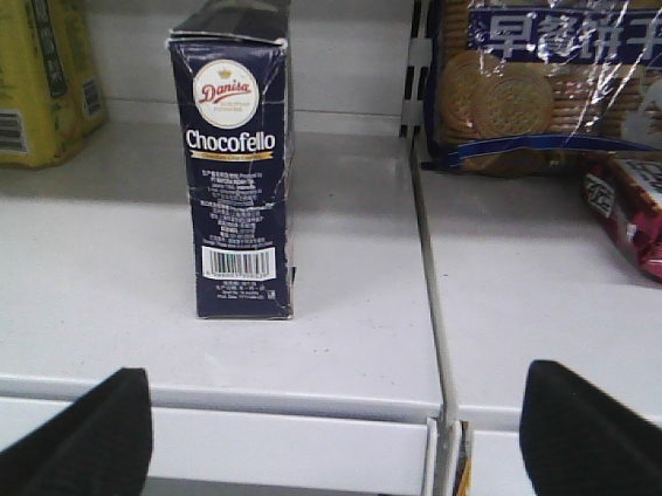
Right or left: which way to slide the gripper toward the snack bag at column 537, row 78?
right
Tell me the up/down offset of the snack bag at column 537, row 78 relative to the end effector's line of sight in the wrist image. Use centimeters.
up 4.5 centimeters
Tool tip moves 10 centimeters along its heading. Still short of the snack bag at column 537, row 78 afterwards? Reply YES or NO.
YES
